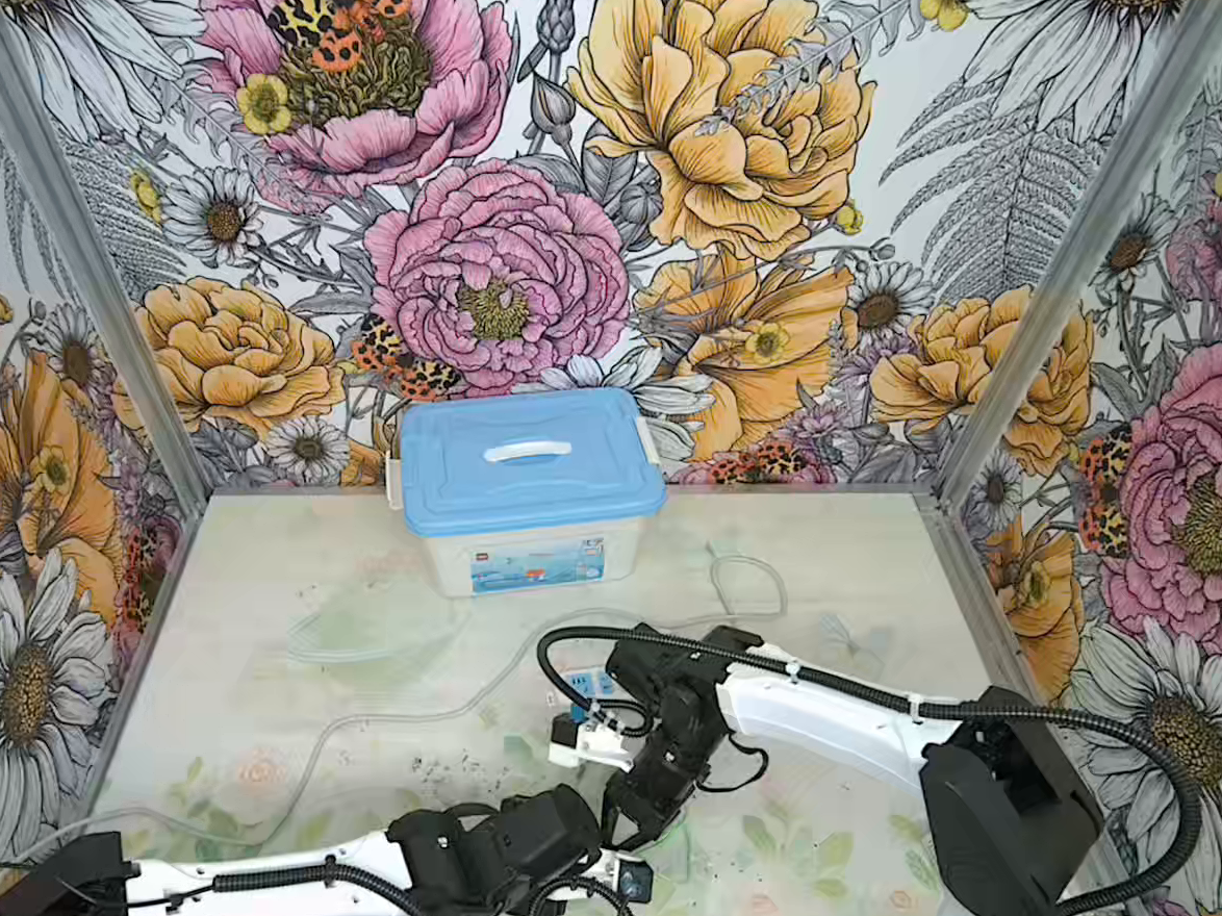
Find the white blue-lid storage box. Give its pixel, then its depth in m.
(506, 491), 0.999 m
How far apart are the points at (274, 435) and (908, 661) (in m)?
0.960
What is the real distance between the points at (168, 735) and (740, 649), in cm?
71.4
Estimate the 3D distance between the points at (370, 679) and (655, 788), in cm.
44.4
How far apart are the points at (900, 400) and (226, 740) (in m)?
1.033
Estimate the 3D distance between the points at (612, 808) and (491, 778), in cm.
21.0
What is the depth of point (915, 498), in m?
1.255
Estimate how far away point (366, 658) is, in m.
1.046
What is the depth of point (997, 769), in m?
0.538
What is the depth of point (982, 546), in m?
1.217
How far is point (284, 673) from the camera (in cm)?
103.1
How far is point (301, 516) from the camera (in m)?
1.217
